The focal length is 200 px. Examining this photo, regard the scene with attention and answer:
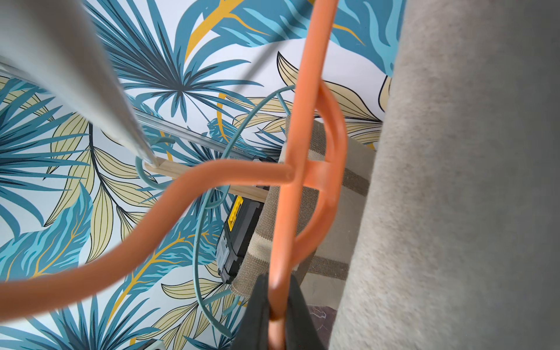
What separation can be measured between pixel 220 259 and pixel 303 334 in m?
0.714

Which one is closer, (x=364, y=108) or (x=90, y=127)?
(x=364, y=108)

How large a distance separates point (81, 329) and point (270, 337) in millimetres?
907

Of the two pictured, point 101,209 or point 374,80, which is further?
point 101,209

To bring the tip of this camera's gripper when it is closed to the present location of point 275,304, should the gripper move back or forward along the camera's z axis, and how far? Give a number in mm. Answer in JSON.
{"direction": "back", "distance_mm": 23}

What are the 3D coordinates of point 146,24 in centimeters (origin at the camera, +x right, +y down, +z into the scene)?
(-21.0, -22.5, 32.0)

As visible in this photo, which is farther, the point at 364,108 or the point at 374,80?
the point at 364,108

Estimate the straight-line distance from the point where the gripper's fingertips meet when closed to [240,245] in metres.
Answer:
0.572

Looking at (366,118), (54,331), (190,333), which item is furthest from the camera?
(190,333)

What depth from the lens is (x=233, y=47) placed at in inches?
12.44

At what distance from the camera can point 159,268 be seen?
724mm

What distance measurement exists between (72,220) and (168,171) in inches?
20.66

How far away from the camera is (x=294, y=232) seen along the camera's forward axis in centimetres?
7.0

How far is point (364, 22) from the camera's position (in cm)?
22.4

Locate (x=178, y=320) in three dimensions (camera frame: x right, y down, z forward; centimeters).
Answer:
(-37.1, 52.8, 74.9)

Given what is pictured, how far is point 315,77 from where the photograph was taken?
6.6 cm

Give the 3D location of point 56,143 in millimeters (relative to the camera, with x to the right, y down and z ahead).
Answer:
(-671, -83, 601)

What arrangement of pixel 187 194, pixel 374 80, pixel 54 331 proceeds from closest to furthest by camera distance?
pixel 187 194 < pixel 374 80 < pixel 54 331

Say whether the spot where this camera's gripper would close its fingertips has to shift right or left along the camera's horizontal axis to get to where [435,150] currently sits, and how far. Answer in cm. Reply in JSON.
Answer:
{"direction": "right", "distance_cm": 8.0}

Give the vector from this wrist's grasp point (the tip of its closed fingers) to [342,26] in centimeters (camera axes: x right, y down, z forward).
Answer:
(8.0, -21.3, 14.0)

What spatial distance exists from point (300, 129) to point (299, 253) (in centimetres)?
4.4

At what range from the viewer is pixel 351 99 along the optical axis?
0.354m

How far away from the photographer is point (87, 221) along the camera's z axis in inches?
24.78

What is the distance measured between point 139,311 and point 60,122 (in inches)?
25.08

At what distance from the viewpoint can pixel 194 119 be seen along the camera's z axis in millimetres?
638

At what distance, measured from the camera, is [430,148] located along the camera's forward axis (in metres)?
0.100
